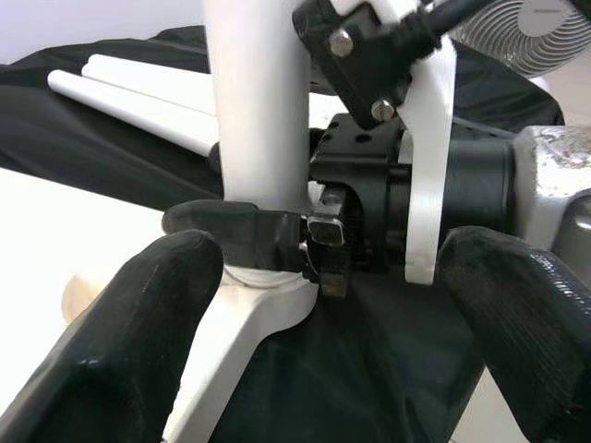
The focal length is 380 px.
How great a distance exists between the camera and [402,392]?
0.565 ft

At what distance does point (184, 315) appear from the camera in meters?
0.07

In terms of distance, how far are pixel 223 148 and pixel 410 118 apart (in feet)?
0.23

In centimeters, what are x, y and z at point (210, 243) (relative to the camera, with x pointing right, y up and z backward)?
(-2.2, -0.5, -9.2)

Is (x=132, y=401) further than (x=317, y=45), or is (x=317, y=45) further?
(x=317, y=45)

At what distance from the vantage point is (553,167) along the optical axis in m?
0.10

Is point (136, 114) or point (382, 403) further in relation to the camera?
point (136, 114)

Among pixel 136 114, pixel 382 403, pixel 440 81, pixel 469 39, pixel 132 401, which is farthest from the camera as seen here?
pixel 469 39

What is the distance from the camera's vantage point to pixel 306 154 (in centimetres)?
13.8

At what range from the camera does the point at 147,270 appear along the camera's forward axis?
0.07 m

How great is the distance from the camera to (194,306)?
0.08 meters

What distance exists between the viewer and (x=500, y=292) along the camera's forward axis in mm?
74

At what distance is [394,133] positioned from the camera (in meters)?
0.13

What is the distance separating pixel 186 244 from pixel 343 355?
130mm

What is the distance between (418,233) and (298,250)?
3.9cm

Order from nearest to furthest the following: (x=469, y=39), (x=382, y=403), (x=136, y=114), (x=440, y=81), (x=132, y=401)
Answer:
(x=132, y=401)
(x=440, y=81)
(x=382, y=403)
(x=136, y=114)
(x=469, y=39)

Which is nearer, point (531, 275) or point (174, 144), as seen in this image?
point (531, 275)

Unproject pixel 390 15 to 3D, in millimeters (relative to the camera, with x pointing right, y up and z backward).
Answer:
(21, 49, -88)

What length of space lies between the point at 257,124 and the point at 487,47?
59.0cm

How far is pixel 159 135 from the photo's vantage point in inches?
12.61

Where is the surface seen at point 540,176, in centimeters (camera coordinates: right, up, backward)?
(6.8, 1.3, -10.5)

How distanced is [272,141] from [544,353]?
0.323 feet
